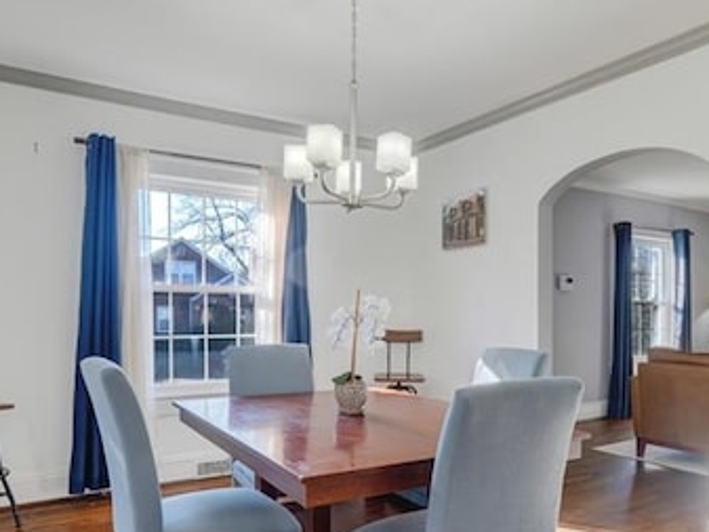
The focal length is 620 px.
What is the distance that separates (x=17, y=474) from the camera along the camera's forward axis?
151 inches

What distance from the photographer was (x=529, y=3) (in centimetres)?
281

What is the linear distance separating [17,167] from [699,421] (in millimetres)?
4615

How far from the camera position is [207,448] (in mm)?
4343

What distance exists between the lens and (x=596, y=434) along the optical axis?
5.32 metres

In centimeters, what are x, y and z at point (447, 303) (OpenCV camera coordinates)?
(75, 31, 481)

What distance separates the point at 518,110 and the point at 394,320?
2.02 meters

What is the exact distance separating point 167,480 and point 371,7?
10.5 feet

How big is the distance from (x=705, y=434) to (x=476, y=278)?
6.35 feet

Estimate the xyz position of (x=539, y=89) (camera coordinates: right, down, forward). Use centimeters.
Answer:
(118, -111, 386)

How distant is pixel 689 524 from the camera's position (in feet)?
9.80

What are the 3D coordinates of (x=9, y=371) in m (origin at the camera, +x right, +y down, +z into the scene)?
(-1.99, 0.64, 3.87)

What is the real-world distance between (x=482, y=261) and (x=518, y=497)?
116 inches

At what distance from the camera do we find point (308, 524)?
2.07 metres

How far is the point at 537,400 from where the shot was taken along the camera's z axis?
1566 mm

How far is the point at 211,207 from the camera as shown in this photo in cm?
457

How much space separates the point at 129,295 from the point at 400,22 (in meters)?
2.38

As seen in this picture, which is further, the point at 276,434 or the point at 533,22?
the point at 533,22

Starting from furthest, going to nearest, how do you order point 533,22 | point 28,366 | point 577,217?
point 577,217 → point 28,366 → point 533,22

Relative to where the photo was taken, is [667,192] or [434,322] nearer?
[434,322]

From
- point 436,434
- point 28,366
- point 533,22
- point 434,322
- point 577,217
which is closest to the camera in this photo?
point 436,434

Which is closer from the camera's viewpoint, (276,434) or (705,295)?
(276,434)

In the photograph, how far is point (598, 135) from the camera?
3.51 m
